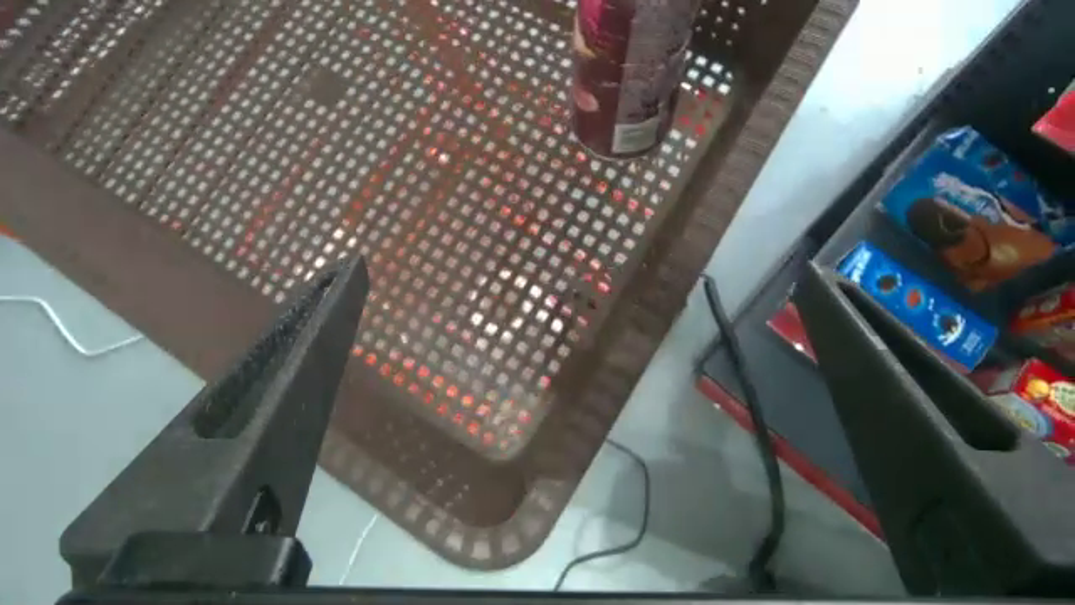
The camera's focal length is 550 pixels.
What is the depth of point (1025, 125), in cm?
50.7
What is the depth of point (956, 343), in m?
0.458
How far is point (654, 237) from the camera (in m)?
0.323
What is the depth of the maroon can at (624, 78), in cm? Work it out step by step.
Actual span ≈ 5.3 cm
Edges: (575, 78), (681, 78)
Span in pixels = 681 - 575 = 106 px
Depth = focal length * actual span / span in pixels = 550 * 5.3 / 106 = 27.5 cm
